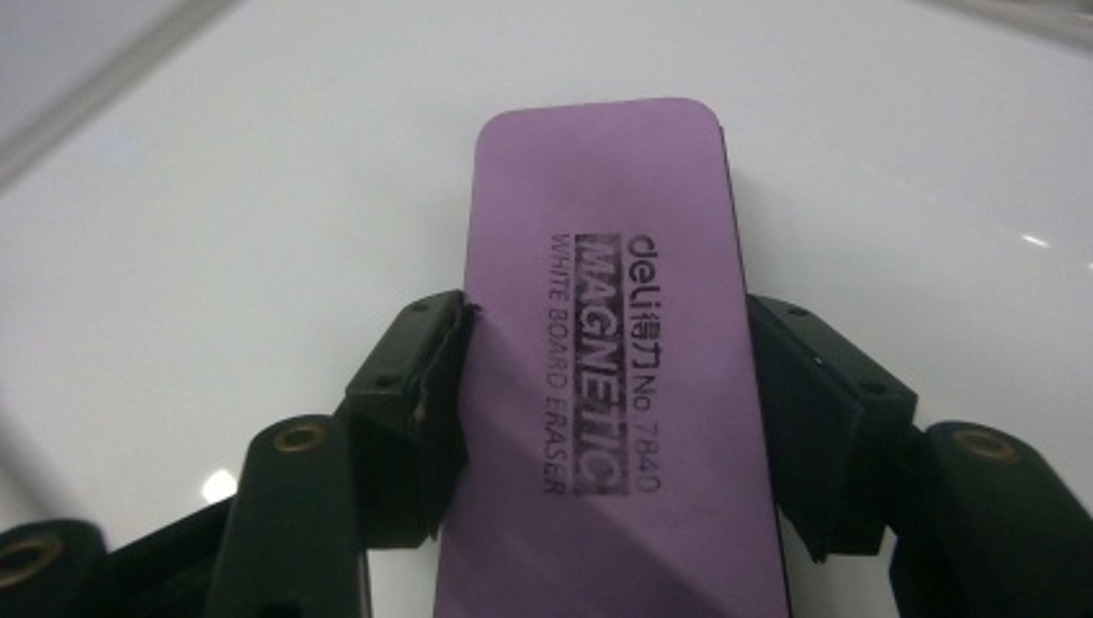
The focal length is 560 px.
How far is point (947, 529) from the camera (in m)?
0.054
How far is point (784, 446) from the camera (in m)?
0.077
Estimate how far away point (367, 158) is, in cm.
15.7
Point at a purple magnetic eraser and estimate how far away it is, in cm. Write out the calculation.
Position in the image: (612, 524)
Edge pixels: (467, 359), (751, 359)
Size in the image = 751 - 467 = 284 px
Real size ≈ 4.1 cm
Distance = focal length × real size / size in the image = 560 × 4.1 / 284 = 8.1 cm
